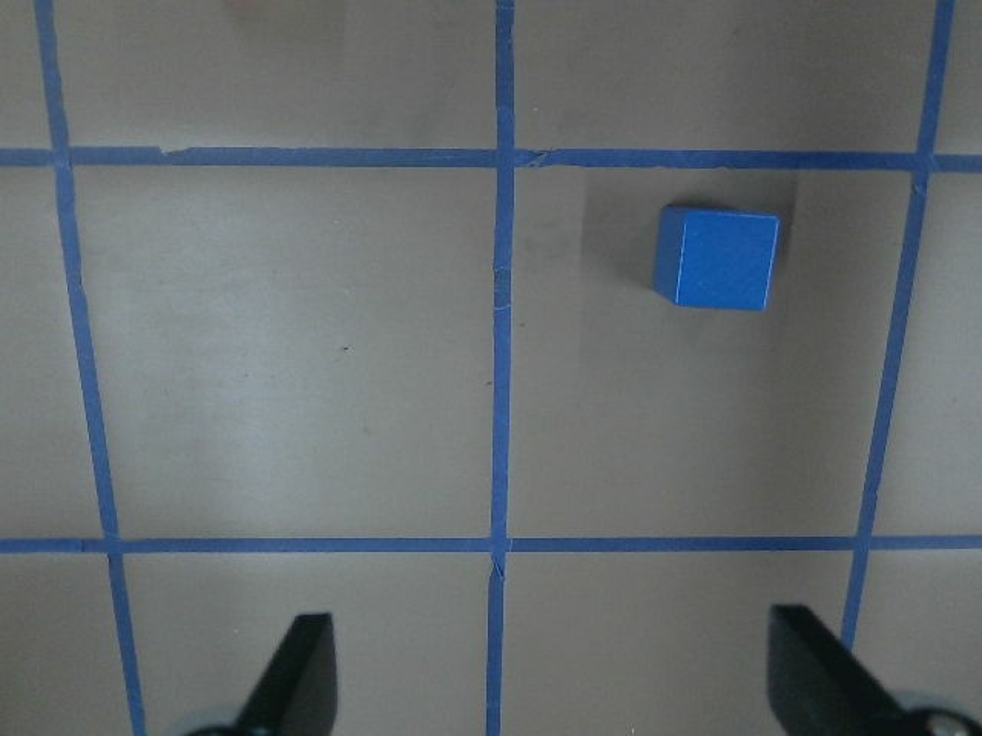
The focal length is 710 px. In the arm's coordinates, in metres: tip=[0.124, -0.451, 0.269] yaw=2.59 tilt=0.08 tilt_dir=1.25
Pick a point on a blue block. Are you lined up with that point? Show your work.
Blue block: pixel (714, 264)
Going straight down, the gripper lands at: (505, 375)
Offset right in the picture ~ 0.107 m
Offset up in the picture ~ 0.067 m
Picture right, in the arm's axes = (cos(yaw), sin(yaw)) = (cos(2.59), sin(2.59)) = (-0.852, 0.524)
Picture up, in the arm's axes = (-sin(yaw), cos(yaw)) = (-0.524, -0.852)
Move = offset right * picture right + offset up * picture up = 0.107 * (-0.852, 0.524) + 0.067 * (-0.524, -0.852) = (-0.126, -0.001) m
Target = tip + move = (0.124, -0.451) + (-0.126, -0.001) = (-0.002, -0.452) m
Length of the move = sqrt((-0.126)**2 + (-0.001)**2) = 0.126 m
Lined up (within 0.02 m)? 0.126 >= 0.02, so no
